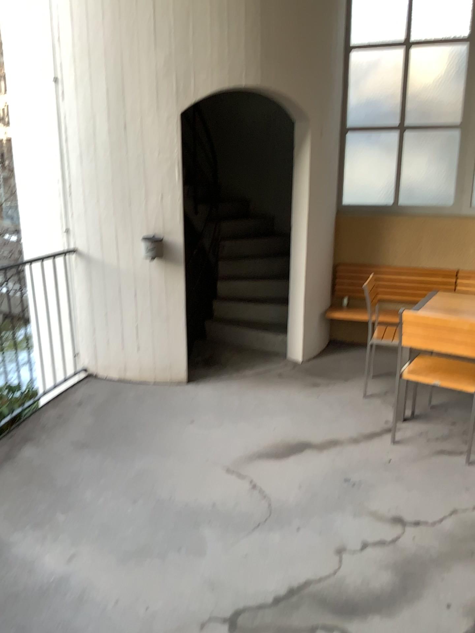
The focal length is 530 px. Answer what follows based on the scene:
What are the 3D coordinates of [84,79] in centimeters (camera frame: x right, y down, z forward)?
(-106, -161, 366)

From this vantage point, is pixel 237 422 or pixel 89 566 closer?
pixel 89 566

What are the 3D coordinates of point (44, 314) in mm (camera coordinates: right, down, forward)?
(-1562, 37, 4277)

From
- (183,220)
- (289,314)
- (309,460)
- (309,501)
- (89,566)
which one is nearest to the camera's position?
(89,566)

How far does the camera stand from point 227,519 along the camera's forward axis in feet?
8.18

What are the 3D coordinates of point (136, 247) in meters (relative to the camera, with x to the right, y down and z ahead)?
(-0.74, -0.46, 3.88)

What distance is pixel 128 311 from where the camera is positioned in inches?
158

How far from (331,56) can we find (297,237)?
148 cm

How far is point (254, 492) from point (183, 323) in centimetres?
161

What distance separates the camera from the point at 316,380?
420 centimetres

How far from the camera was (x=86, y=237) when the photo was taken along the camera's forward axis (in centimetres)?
394

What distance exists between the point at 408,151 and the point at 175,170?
7.60 ft

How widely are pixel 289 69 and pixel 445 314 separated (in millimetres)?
2128

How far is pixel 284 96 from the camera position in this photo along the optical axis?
12.7 ft

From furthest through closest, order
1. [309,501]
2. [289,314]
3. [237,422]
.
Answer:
[289,314] > [237,422] > [309,501]

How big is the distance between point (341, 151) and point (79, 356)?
2.90m

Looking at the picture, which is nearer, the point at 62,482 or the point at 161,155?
the point at 62,482

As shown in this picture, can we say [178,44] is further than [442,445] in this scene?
Yes

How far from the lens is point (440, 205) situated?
4785mm

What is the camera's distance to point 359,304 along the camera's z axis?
16.4ft

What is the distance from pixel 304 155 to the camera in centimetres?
424

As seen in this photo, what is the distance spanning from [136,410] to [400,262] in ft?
9.07

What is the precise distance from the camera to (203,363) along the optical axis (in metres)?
4.53
